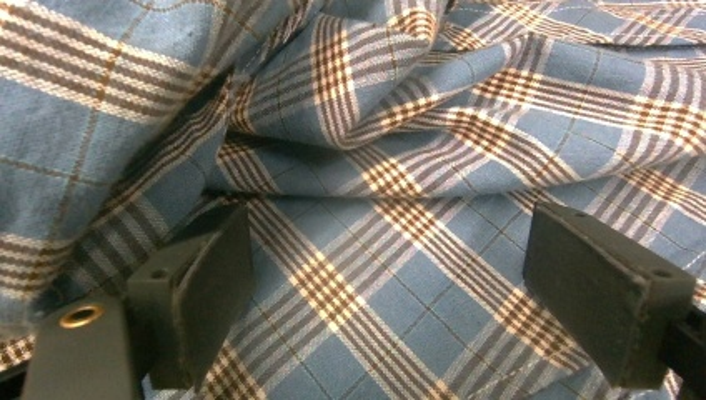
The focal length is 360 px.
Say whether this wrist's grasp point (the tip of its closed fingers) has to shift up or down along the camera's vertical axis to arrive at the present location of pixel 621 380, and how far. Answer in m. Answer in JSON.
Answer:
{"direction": "down", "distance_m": 0.025}

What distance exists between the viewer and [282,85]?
97 mm

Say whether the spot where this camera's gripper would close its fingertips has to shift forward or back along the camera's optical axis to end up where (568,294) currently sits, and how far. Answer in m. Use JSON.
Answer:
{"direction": "back", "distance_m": 0.037}

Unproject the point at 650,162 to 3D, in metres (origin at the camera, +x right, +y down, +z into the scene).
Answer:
(0.088, -0.011, 0.106)

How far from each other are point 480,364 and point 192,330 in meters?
0.071

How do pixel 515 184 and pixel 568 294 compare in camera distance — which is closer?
pixel 568 294

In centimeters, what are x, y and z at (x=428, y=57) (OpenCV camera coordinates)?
(2.4, -4.5, 11.5)

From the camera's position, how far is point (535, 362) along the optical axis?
0.306 ft

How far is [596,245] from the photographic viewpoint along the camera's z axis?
2.70 inches

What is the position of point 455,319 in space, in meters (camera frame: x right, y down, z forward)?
(0.028, 0.033, 0.099)

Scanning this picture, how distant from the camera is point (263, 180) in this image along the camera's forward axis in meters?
0.109

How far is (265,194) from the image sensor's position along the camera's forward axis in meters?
0.115

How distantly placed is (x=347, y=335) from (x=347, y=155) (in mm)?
51

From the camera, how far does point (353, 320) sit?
0.099 m

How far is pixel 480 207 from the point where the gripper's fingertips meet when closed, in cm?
3.1

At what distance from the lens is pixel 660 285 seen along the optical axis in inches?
2.28

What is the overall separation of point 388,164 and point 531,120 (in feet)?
0.147

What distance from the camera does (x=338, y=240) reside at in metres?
0.108

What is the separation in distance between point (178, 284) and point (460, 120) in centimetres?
8.7

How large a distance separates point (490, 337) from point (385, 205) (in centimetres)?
4.7

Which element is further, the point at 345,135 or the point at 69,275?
the point at 345,135

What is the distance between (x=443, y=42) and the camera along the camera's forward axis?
14.6 centimetres

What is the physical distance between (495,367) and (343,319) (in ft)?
0.135

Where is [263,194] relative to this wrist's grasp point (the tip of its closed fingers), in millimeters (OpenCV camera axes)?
(-38, -9, 2)

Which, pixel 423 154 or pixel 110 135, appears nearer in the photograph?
pixel 110 135
